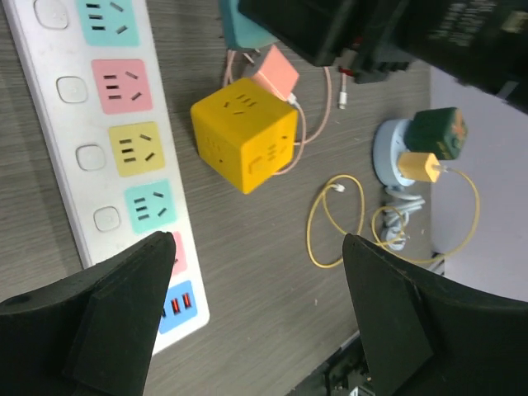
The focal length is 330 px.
Prompt: Rebuilding this photo as paper cutout layers, should the socket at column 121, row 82 be placed in front of the yellow plug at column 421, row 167?
Response: Yes

Prompt: After a left-right flip of the image, is the yellow cube adaptor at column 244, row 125 to the right or left of the socket?
Response: Left

Prompt: If the image centre were the origin and the x-axis pointed right, would the yellow plug's x value be positive or negative?
Response: Positive

Prompt: If the picture were reflected across its vertical centre line, is the socket then to the left or right of the yellow cube adaptor?
Response: Right

Prompt: Ranked by vertical place in the image, with rank 1 nearest the top edge, which of the socket or the yellow plug has the higher-numbered rank?
Response: The yellow plug

Prompt: A gripper starting at the camera moves straight at a fixed speed. Which of the yellow plug or the socket takes less time to reach?
Response: The socket

